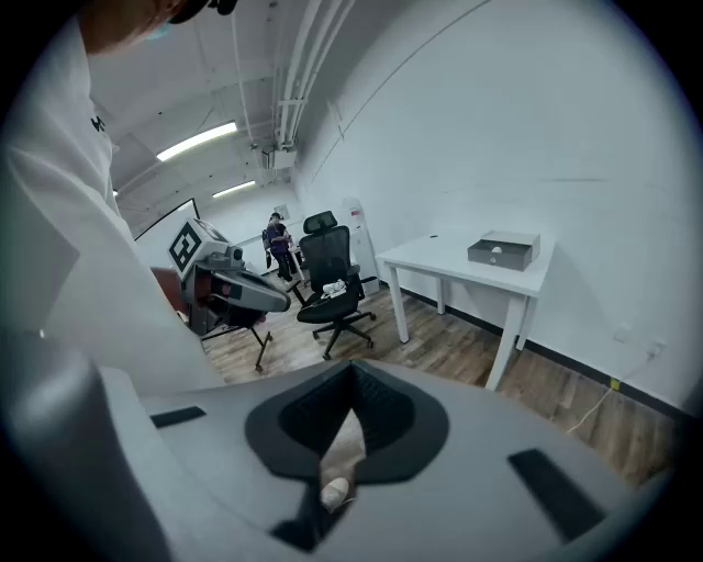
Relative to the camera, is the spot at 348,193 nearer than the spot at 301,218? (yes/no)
yes
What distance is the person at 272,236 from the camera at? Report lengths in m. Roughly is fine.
Looks like 3.0 m.
